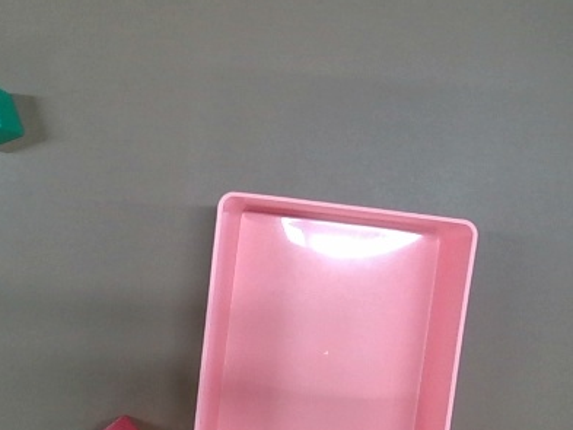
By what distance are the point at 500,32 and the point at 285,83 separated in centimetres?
23.7

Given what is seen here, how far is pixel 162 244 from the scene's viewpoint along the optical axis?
62.5cm

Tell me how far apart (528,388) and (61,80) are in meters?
0.61

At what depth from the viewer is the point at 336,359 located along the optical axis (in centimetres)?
61.2

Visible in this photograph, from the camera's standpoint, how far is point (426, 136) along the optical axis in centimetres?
61.6

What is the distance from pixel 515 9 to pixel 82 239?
1.743ft

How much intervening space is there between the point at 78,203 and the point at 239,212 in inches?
7.24

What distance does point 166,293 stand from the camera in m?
0.62

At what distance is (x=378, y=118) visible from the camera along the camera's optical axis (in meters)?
0.62

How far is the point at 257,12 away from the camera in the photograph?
2.058ft

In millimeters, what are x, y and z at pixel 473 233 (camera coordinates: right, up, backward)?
(169, -18, -510)

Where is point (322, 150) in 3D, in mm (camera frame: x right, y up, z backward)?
(40, 68, -621)

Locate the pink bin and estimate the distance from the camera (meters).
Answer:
[457,338], 0.516 meters

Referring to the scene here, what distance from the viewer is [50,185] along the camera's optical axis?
632 mm

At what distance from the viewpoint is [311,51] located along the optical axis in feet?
2.05
